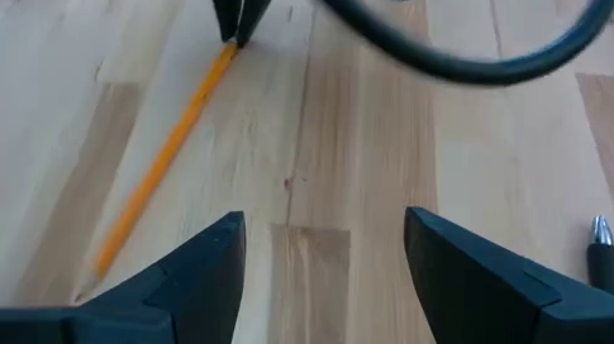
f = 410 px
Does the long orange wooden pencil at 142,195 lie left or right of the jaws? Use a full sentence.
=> Aligning the TCP with the long orange wooden pencil at 142,195 requires a shift to the left.
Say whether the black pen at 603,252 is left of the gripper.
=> no
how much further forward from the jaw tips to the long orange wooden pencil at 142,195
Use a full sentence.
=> The gripper's remaining advance to be level with the long orange wooden pencil at 142,195 is 103 millimeters.
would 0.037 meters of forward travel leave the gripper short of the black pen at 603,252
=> yes
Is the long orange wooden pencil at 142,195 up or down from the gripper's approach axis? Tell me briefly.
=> The gripper should go down.
